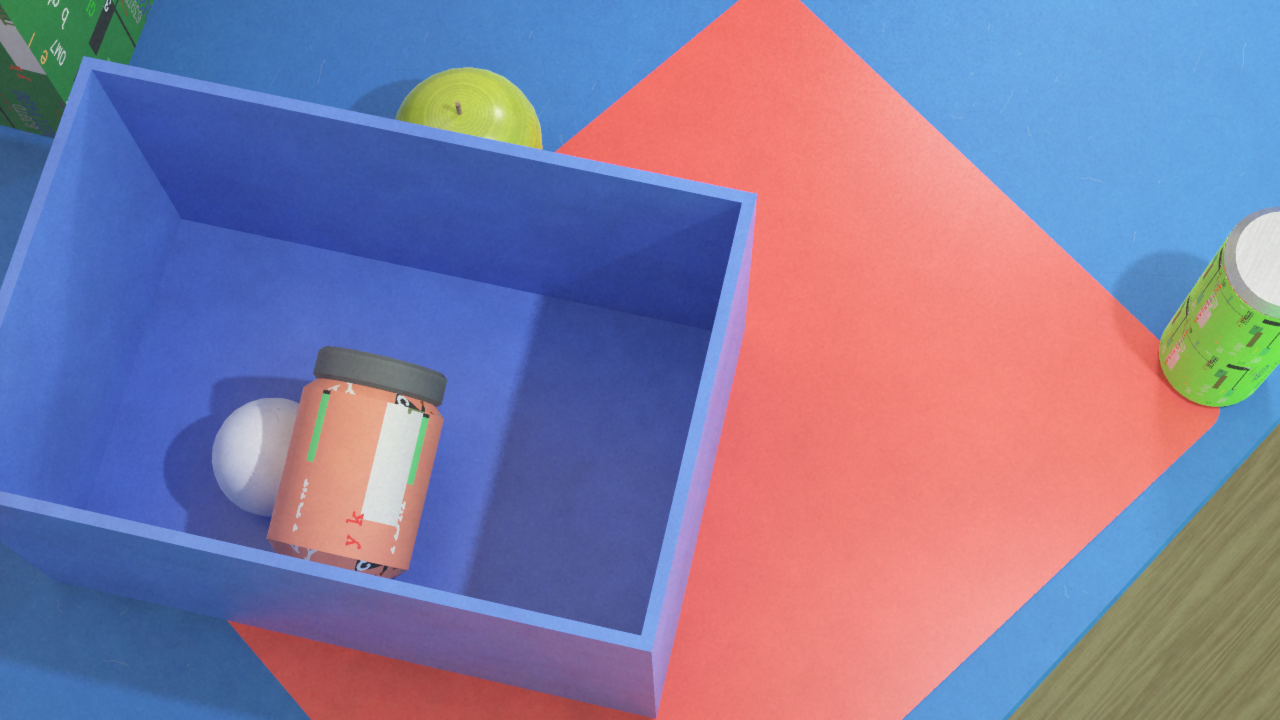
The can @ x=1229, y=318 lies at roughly 892mm from the camera.
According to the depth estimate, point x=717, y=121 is 1045mm from the camera.
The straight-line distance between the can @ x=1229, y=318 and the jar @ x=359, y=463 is 392mm.
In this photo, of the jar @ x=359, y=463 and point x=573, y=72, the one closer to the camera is the jar @ x=359, y=463.
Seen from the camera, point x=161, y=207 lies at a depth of 996mm.
